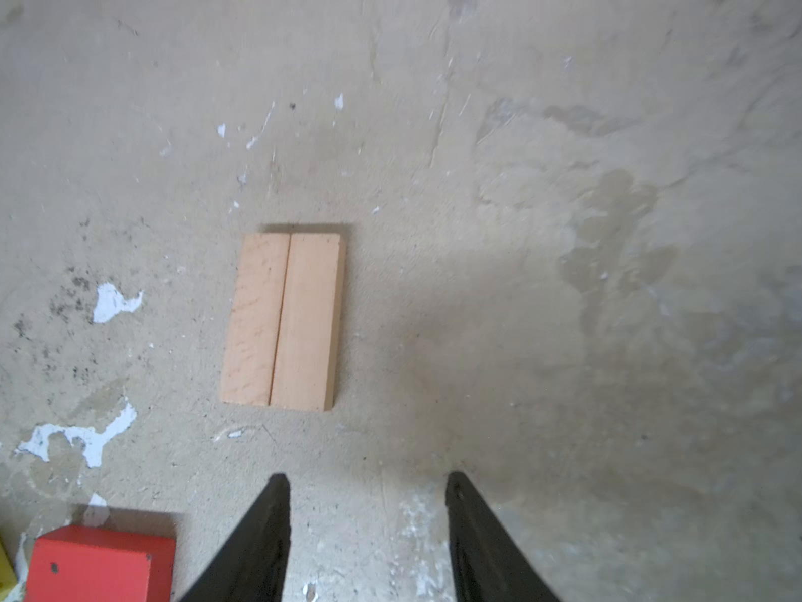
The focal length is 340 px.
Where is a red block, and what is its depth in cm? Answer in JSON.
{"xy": [90, 565], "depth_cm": 14.5}
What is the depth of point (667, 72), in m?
0.165
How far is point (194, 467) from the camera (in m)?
0.162
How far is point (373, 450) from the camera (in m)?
0.150
